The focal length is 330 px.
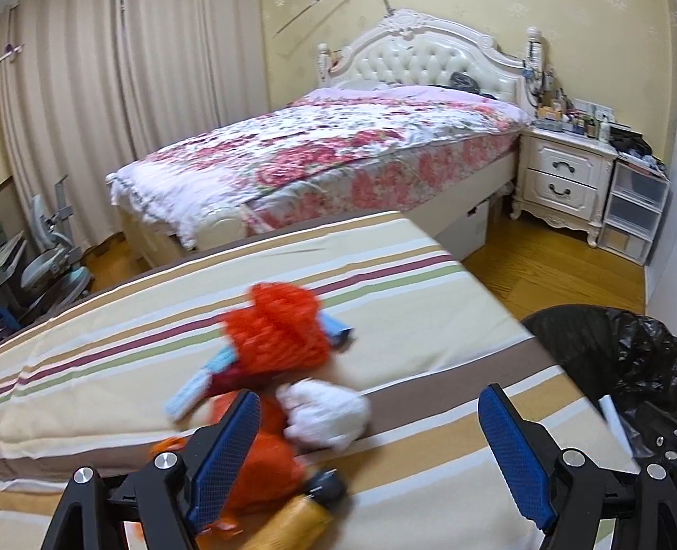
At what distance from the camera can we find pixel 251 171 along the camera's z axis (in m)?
0.630

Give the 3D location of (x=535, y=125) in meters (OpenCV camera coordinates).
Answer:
(1.030, -0.845, 1.389)

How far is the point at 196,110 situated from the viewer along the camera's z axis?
2.403 meters

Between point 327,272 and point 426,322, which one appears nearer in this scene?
point 426,322

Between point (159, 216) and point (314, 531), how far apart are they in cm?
70.8

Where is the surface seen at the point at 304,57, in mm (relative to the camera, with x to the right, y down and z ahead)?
(-376, -2120, 2633)

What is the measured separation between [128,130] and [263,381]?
2.791 metres

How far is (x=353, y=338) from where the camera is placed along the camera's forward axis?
0.233m

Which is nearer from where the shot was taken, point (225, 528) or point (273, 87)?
point (225, 528)

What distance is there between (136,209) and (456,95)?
62.69 inches

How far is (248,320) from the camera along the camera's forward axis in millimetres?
171

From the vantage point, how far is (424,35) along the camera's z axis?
176.6cm

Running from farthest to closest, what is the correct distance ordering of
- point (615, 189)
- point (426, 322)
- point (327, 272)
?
point (615, 189) > point (327, 272) > point (426, 322)

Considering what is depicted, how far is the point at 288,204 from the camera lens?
62.3 cm

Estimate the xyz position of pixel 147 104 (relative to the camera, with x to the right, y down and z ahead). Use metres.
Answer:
(-1.574, -1.424, 2.049)

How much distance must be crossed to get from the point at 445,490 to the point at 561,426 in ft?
0.270

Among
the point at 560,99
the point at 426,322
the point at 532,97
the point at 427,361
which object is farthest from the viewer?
the point at 532,97

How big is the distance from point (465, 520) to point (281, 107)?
3489 millimetres

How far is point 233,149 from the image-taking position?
96.0 centimetres

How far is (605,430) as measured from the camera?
13.0 centimetres

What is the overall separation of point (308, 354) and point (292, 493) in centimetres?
9.0

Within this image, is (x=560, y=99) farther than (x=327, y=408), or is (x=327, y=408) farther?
(x=560, y=99)

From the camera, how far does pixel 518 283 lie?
120.6cm
